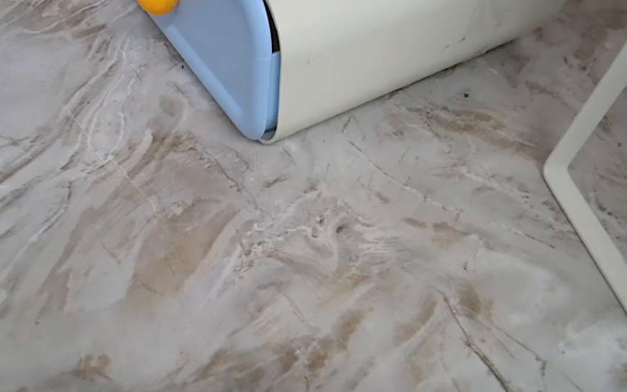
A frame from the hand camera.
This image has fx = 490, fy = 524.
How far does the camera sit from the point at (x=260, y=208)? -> 22.7 cm.
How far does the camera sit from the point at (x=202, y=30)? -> 24.4 cm.
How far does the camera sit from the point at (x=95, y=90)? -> 27.1 cm.
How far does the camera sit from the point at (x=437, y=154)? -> 26.2 cm.
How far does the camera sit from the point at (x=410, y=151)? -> 26.1 cm.
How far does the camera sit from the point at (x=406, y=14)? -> 23.3 cm.
